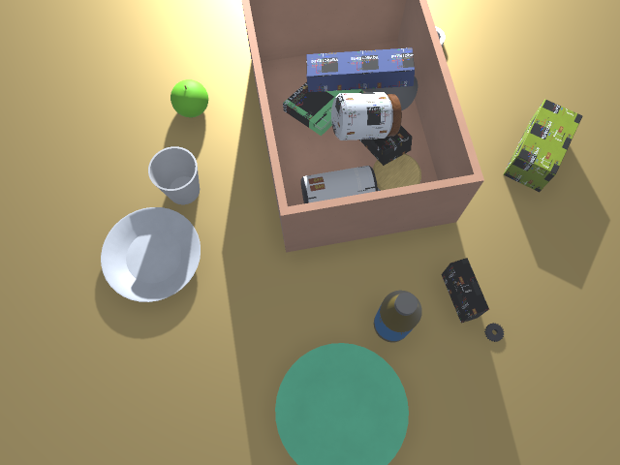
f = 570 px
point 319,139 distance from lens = 1.037 m.
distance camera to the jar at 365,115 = 0.879 m.
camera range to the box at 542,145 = 0.951 m.
